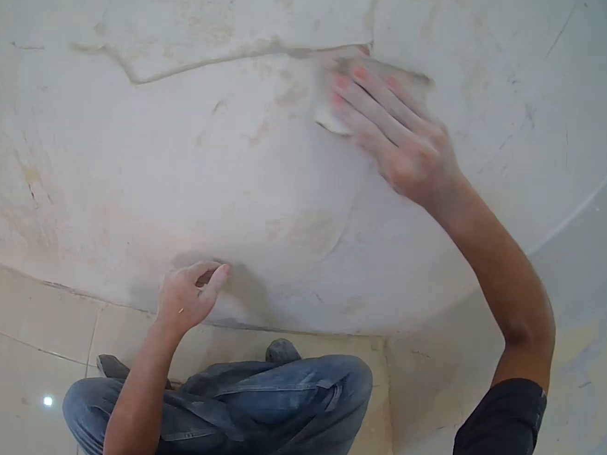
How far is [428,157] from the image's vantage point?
0.714 ft

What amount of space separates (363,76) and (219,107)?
0.125 metres

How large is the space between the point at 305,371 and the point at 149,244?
0.370 metres

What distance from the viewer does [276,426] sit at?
43.2cm

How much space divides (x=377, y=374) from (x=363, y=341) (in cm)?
12.9

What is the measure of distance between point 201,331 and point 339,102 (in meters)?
0.589

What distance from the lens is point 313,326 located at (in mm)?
678

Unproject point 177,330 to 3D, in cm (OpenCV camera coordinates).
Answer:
(-16.0, 13.6, 32.8)

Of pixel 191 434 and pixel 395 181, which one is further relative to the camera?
pixel 191 434

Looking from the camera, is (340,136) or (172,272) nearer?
(340,136)

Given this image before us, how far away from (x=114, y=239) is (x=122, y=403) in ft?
0.796

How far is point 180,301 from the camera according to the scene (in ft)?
1.099

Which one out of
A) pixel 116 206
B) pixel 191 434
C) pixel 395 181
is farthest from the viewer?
pixel 191 434

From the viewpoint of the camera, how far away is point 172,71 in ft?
0.614

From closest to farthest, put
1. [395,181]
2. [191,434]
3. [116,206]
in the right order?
[395,181] → [116,206] → [191,434]

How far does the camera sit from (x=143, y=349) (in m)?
0.303

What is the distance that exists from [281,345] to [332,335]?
0.703 feet

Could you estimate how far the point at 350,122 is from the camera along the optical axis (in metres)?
0.225

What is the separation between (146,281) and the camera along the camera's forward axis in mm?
472

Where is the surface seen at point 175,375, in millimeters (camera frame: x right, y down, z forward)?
(-263, 320, 504)

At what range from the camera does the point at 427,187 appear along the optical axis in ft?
0.767

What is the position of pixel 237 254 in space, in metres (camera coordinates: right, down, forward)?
(-0.096, 0.041, 0.410)
